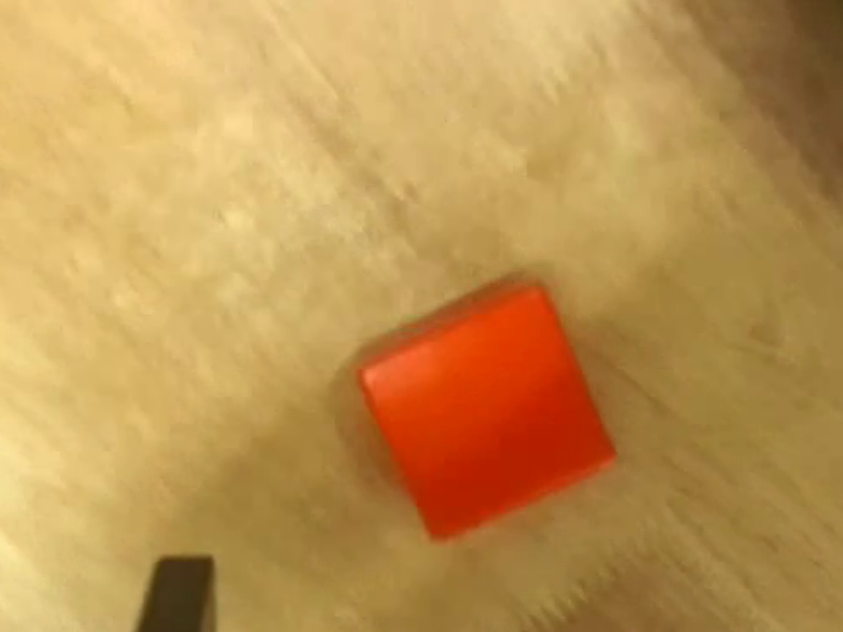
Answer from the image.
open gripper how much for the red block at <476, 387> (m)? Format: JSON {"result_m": 0.036}
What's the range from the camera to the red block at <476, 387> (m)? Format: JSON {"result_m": 0.224}
